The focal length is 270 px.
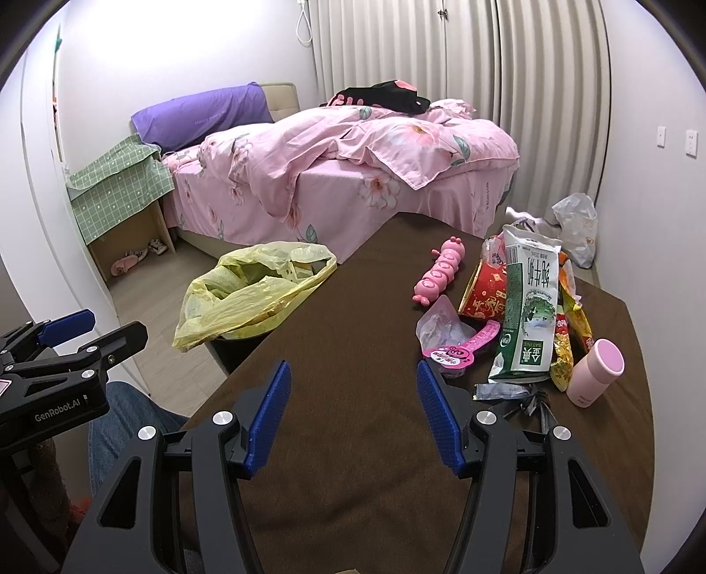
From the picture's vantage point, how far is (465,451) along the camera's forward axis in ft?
0.212

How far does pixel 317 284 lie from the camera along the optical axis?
0.356 meters

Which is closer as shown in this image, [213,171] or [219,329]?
[219,329]

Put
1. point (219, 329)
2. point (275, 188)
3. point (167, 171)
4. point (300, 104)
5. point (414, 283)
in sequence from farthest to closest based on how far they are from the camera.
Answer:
point (300, 104) > point (167, 171) > point (275, 188) > point (414, 283) > point (219, 329)

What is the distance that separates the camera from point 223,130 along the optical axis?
162.4 cm

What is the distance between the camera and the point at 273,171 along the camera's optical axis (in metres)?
0.648

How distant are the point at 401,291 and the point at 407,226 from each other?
18.2cm

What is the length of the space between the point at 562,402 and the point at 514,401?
0.246ft

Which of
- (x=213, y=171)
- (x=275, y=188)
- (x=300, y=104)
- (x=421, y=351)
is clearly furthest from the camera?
(x=300, y=104)

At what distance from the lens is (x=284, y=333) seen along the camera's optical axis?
0.295m

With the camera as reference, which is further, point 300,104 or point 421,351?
point 300,104

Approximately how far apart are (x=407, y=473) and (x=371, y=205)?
0.532 m

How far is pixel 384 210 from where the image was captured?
1.888 feet

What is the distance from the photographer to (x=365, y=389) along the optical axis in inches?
9.66

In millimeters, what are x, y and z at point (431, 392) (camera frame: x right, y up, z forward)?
(30, -36, 97)

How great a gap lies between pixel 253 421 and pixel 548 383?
0.304 metres

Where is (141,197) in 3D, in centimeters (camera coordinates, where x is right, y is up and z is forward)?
(-128.1, 60.3, 120.0)

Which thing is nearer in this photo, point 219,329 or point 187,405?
point 219,329

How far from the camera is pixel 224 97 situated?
154.1 cm

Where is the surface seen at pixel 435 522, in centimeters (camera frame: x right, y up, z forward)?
(6.4, -17.4, 15.0)

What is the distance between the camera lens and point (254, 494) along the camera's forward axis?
166mm

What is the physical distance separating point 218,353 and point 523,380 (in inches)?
15.43

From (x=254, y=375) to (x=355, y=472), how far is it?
0.442 feet
